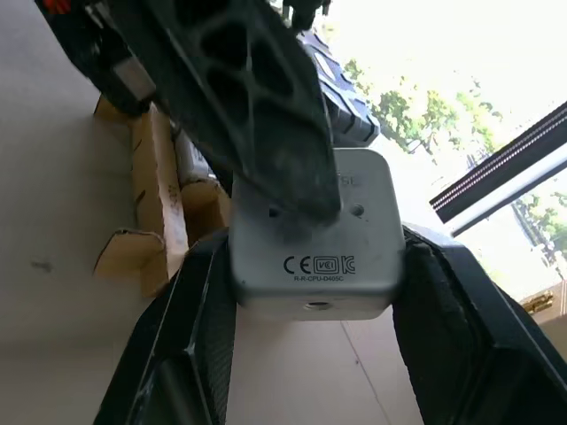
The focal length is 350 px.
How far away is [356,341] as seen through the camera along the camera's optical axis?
298 millimetres

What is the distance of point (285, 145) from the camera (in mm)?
71

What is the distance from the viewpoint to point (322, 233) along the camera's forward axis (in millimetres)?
86

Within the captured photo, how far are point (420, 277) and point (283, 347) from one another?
194 mm

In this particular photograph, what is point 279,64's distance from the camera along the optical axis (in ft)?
0.215

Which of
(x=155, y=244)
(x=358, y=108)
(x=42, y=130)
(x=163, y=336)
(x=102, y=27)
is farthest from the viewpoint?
(x=358, y=108)

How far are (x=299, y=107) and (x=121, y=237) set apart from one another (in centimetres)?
13.9

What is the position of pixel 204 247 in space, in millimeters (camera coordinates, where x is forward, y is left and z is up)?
(83, 18, -8)

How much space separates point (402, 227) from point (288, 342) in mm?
189

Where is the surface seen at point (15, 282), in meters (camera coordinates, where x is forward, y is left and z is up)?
(0.171, 0.132, -0.034)

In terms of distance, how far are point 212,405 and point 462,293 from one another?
0.051 metres

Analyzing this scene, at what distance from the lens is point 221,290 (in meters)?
0.078

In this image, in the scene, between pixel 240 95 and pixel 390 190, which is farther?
pixel 390 190

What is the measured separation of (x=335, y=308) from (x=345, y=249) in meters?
0.017

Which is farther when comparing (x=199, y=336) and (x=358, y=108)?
(x=358, y=108)

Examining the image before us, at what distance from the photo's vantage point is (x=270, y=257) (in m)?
0.083

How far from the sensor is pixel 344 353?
28.1 cm

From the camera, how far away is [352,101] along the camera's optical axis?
1.581ft

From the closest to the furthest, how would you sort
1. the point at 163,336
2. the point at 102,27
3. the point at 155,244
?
the point at 163,336 → the point at 102,27 → the point at 155,244

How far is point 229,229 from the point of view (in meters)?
0.088

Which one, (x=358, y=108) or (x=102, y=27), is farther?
(x=358, y=108)

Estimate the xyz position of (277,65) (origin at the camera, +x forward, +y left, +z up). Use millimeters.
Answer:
(66, 1, 28)

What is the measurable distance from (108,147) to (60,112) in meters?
0.040
